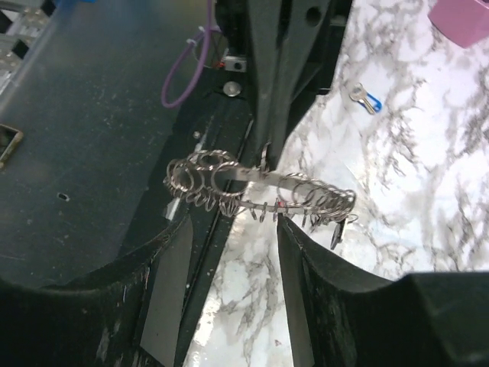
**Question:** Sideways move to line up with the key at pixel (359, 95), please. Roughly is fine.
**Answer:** My estimate is 8 in to the right.

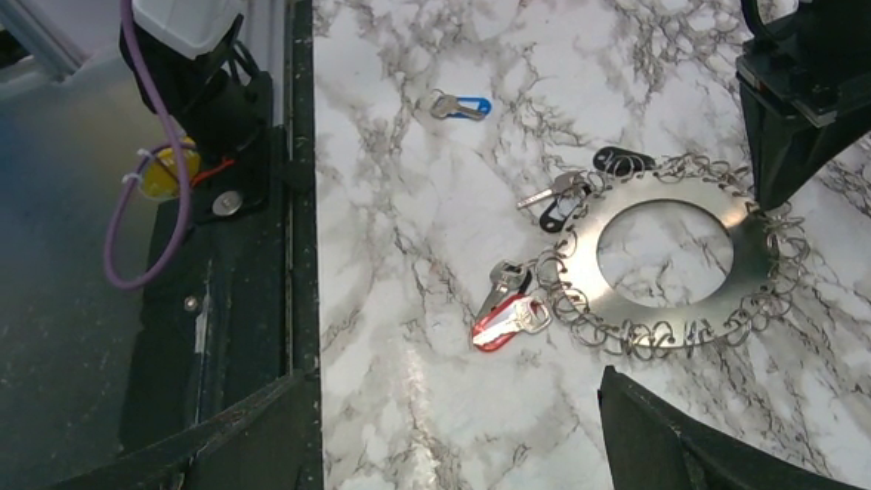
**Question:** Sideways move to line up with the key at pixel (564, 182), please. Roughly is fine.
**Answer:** My estimate is 3 in to the right.

